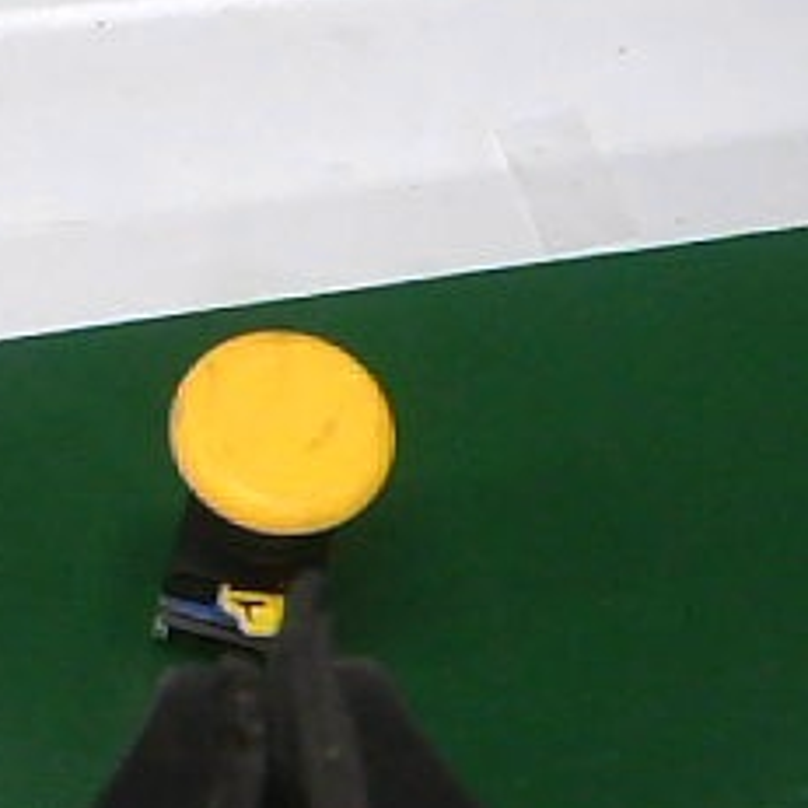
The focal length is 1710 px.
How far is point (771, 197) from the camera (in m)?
0.509
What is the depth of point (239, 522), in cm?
30.7
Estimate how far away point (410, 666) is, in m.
0.349
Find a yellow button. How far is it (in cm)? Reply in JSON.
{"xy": [281, 428], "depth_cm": 29.9}
